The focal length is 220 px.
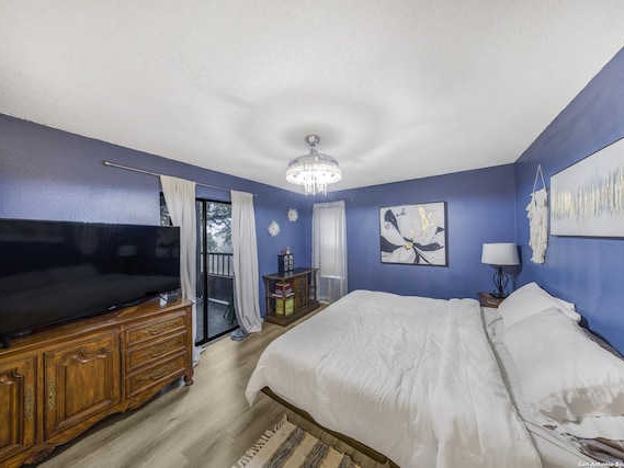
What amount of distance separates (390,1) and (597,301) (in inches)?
81.4

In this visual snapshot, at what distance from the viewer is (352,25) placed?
1.00 metres

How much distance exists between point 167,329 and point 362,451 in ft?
6.10

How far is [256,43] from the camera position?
3.61 ft

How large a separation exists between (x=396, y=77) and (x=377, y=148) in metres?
1.07

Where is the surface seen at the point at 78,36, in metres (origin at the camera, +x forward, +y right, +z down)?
(1.09, -1.09, -0.93)

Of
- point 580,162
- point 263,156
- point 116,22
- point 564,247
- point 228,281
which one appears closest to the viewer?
point 116,22

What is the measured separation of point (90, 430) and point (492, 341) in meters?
3.16

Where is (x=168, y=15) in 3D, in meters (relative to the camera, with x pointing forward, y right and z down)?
(0.98, -0.61, -0.93)

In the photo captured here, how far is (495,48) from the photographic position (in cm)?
109

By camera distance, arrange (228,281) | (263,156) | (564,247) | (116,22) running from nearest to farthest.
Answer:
(116,22) → (564,247) → (263,156) → (228,281)

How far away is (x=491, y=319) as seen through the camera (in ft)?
6.66

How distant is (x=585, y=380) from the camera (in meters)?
0.90

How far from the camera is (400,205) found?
3.69 metres

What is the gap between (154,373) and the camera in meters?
2.00

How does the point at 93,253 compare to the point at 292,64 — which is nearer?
the point at 292,64

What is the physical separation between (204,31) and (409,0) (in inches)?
35.7

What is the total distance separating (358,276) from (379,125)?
2.91m

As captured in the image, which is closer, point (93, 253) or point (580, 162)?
point (580, 162)

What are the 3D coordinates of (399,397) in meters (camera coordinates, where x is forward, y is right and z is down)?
(1.19, 0.49, 0.89)

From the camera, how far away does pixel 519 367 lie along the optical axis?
1.23 metres

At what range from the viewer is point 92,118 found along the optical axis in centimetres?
184
